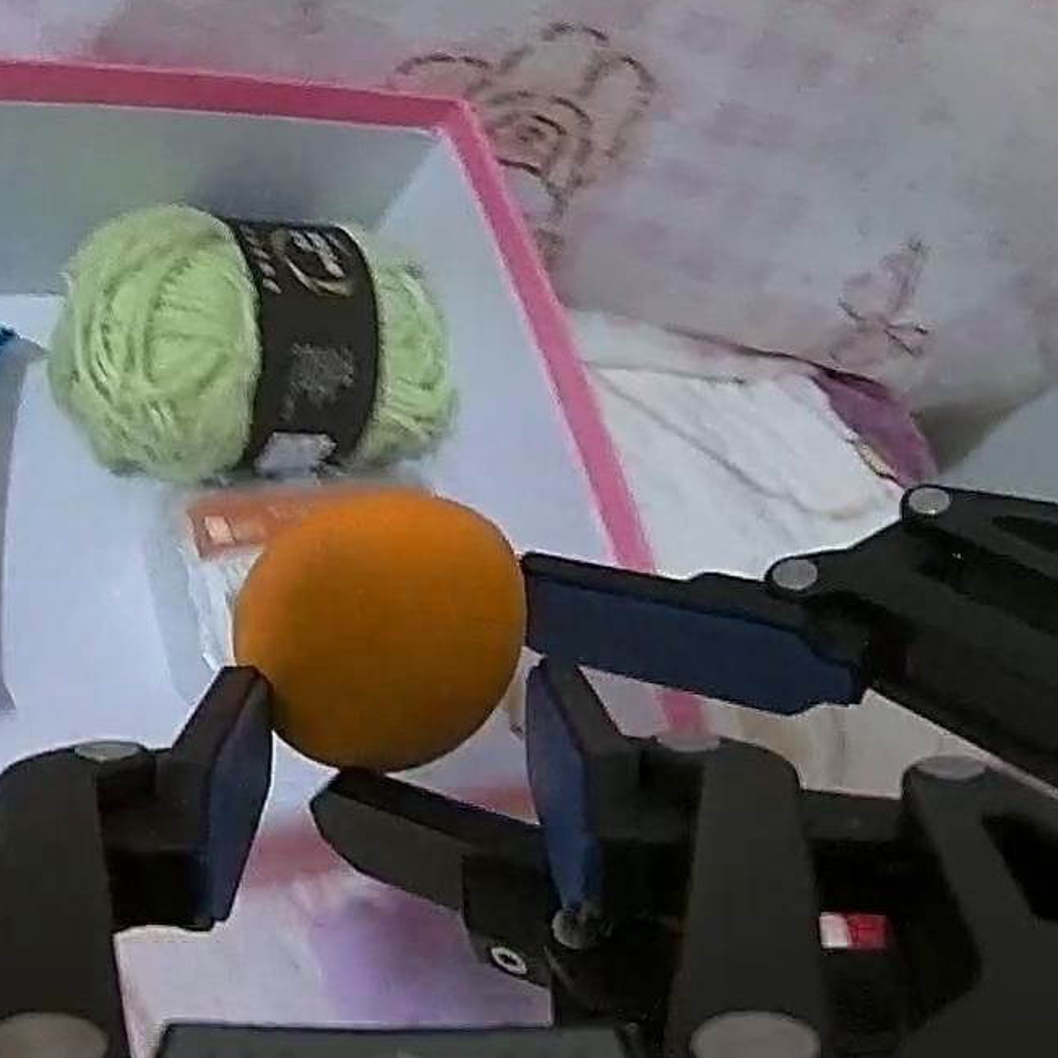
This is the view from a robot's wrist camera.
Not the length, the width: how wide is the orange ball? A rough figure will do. ~4 cm
